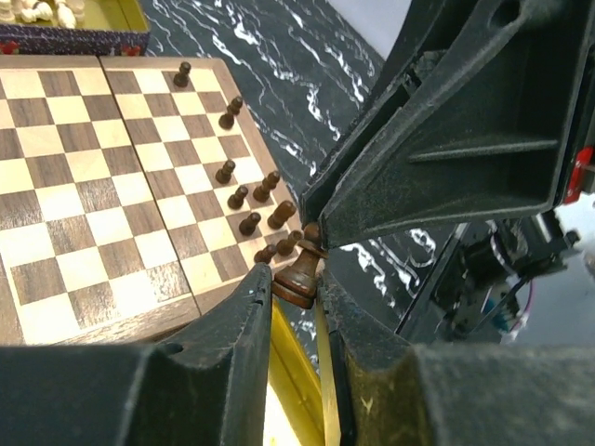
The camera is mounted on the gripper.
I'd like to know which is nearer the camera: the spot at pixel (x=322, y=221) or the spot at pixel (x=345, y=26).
The spot at pixel (x=322, y=221).
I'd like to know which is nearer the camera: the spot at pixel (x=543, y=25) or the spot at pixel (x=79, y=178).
The spot at pixel (x=543, y=25).
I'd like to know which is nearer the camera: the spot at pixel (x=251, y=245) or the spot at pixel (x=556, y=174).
The spot at pixel (x=556, y=174).
